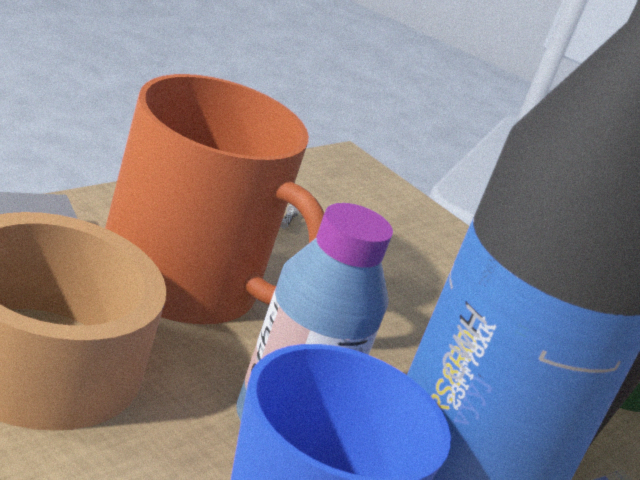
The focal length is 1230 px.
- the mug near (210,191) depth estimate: 0.572m
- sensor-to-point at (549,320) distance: 0.425m
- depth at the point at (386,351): 0.642m
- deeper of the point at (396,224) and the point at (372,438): the point at (396,224)
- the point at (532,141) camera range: 0.420m
